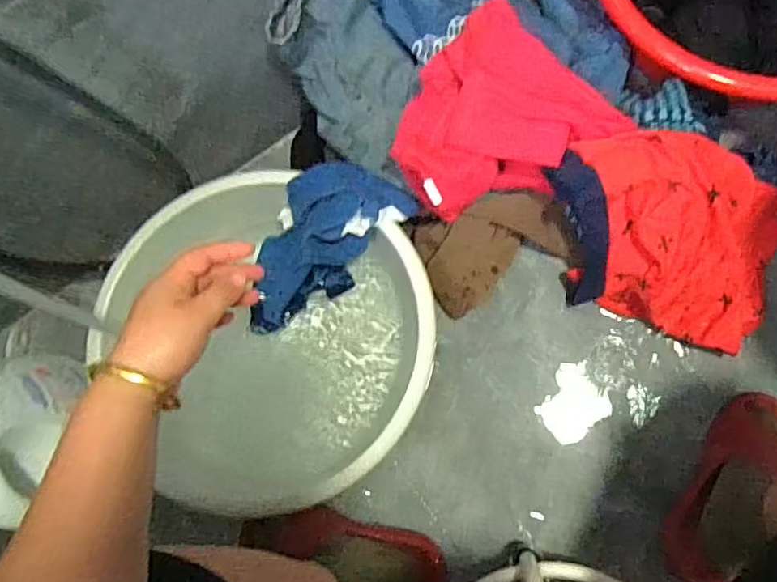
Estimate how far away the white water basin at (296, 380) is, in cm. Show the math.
Edges: (261, 170), (261, 518)
Physical size ~ 43.4 cm
Size in pixels = 518 - 170 = 348 px
Focal length ~ 570 px
Depth = focal length * physical size / size in pixels = 570 * 43.4 / 348 = 71.1 cm
